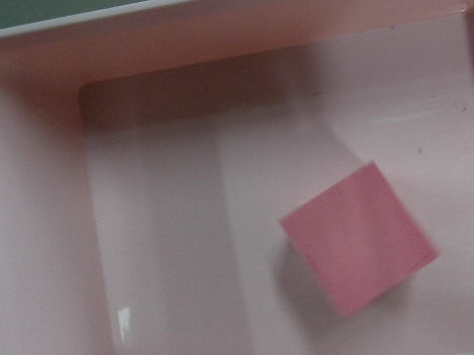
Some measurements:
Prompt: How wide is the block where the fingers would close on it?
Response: Approximately 62 mm.

